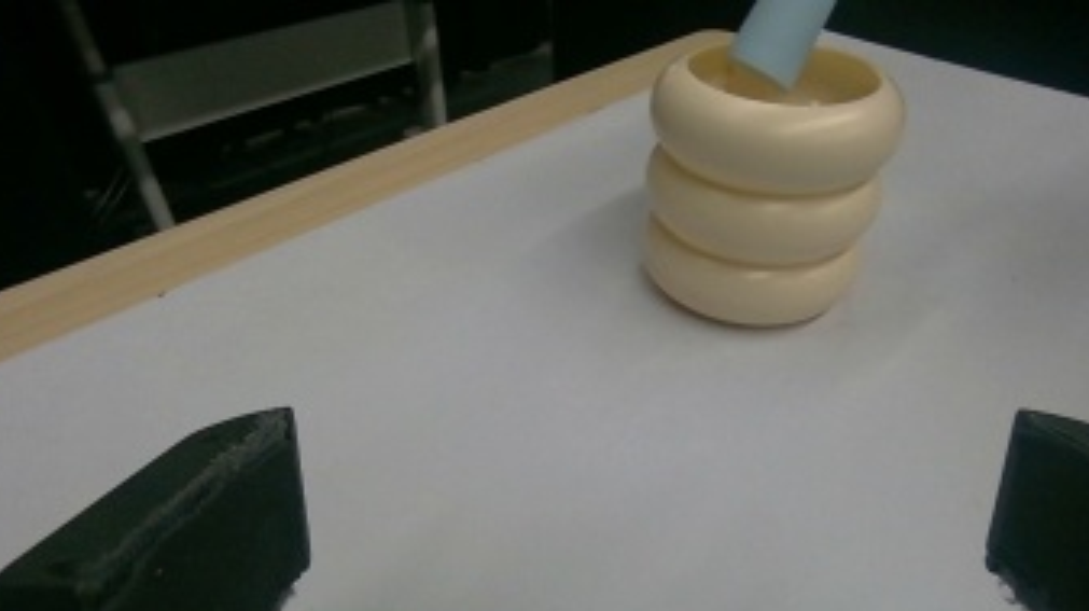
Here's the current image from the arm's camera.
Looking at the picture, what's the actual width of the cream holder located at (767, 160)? 9.5 centimeters.
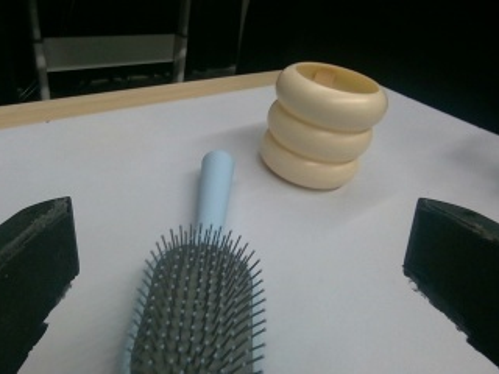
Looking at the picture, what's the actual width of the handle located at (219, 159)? 2.5 centimeters.
